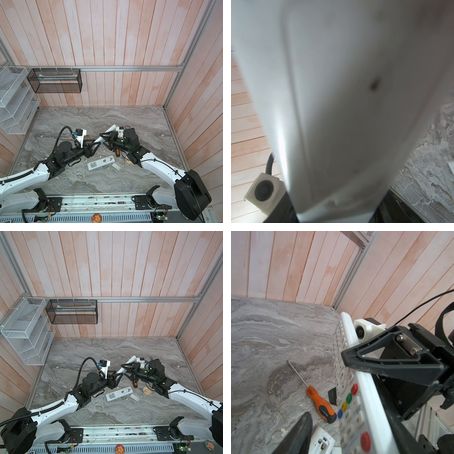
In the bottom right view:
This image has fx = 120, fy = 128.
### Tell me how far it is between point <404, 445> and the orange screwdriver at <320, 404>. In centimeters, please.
27.5cm.

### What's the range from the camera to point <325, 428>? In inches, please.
11.7in.

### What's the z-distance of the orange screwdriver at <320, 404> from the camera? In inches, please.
12.0in.

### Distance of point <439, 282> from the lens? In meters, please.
0.528m.

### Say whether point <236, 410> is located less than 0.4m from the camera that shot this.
Yes.

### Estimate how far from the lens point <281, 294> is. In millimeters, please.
589mm.

